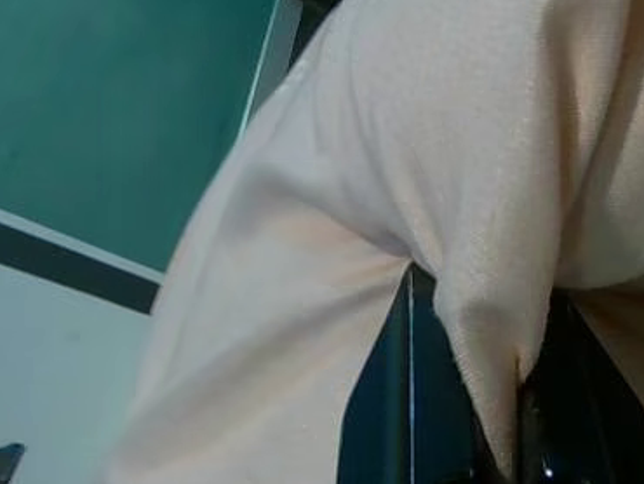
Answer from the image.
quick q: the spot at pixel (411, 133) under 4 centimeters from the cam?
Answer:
Nope
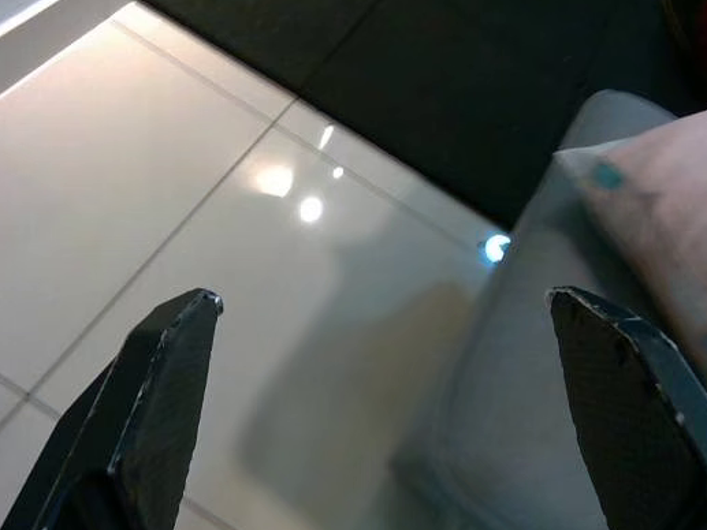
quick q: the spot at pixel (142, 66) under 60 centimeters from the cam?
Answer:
Nope
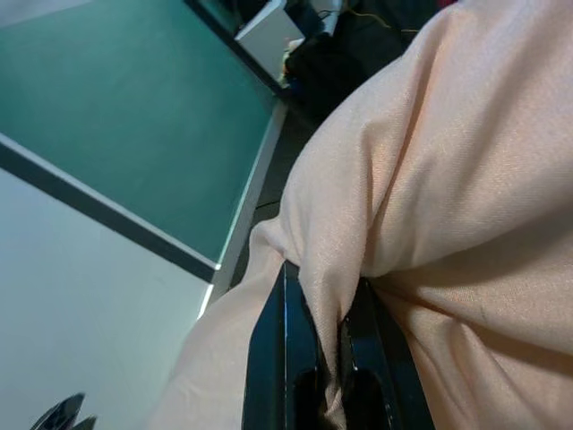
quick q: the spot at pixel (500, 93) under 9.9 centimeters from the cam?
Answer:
Yep
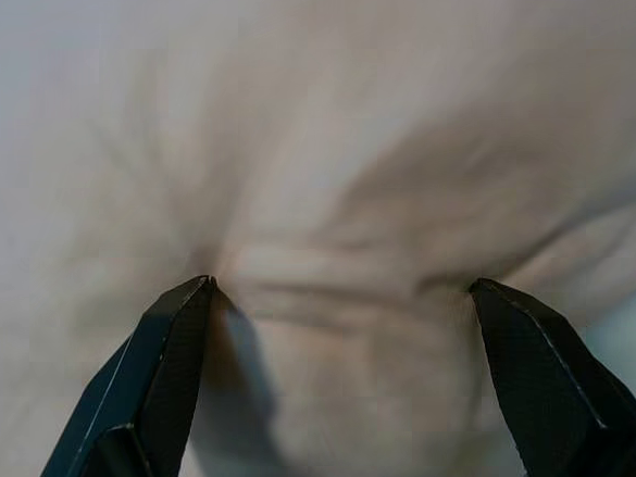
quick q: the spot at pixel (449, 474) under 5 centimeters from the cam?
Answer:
Nope
